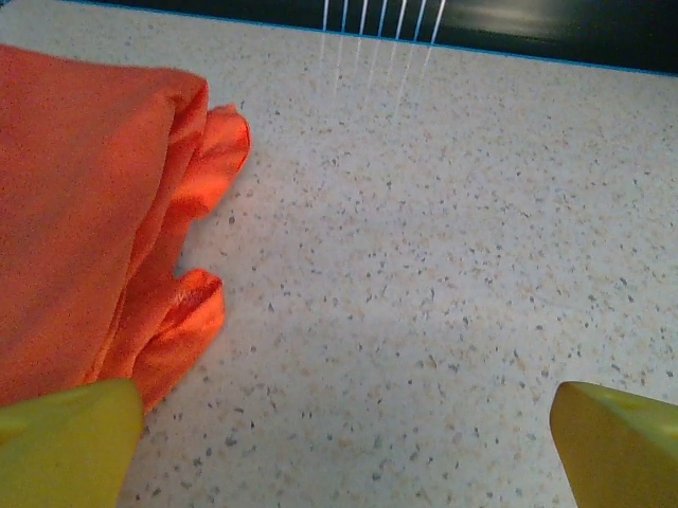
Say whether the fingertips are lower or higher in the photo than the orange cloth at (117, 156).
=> lower
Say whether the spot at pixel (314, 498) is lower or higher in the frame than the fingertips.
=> lower
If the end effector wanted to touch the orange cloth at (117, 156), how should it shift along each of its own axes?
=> 8.1 centimeters left / 3.8 centimeters up / 7.5 centimeters forward
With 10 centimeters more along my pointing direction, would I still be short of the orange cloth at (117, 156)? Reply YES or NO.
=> NO
